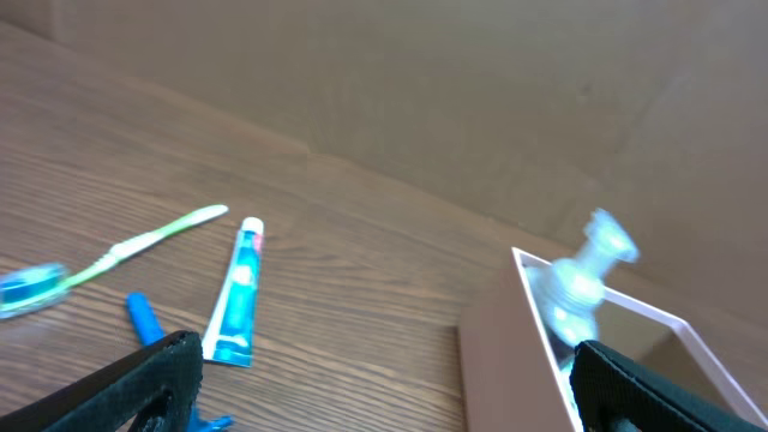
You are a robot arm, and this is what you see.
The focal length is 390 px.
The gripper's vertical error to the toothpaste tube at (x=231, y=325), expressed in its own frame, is 11.1 cm down.
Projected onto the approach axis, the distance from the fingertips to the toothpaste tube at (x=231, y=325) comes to 13.4 cm.
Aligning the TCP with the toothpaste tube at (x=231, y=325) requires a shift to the left.
